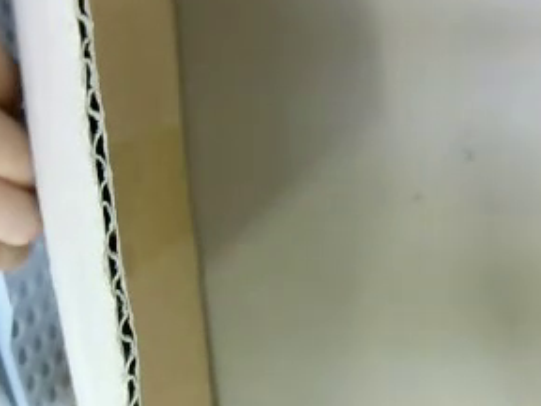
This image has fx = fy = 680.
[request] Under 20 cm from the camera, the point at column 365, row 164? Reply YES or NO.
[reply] NO
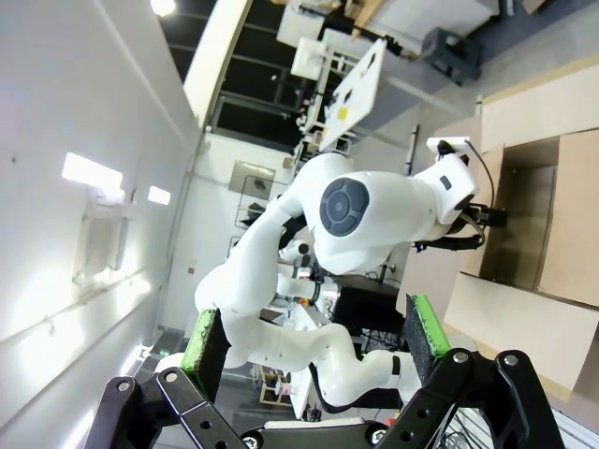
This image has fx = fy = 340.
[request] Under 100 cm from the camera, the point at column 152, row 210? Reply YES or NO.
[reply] NO
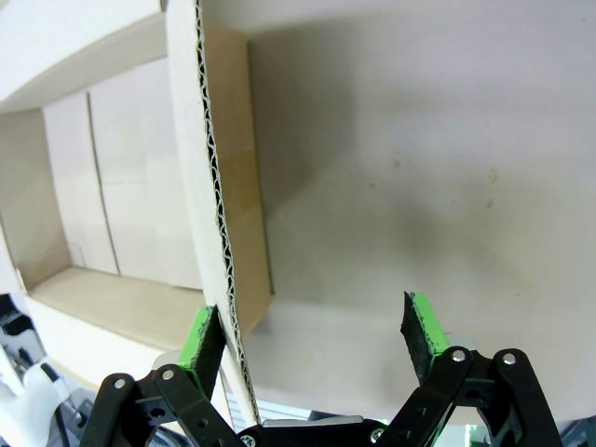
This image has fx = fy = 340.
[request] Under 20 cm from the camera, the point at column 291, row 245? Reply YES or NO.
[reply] NO
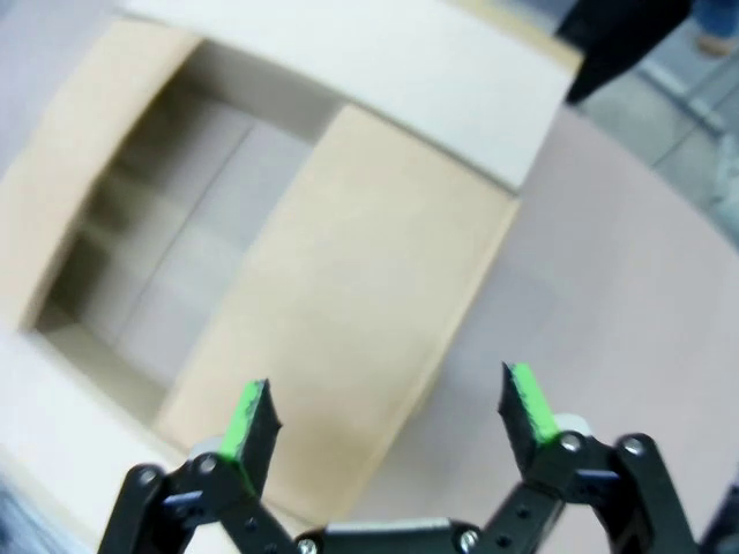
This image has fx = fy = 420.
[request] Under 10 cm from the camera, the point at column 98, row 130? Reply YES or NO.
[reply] NO
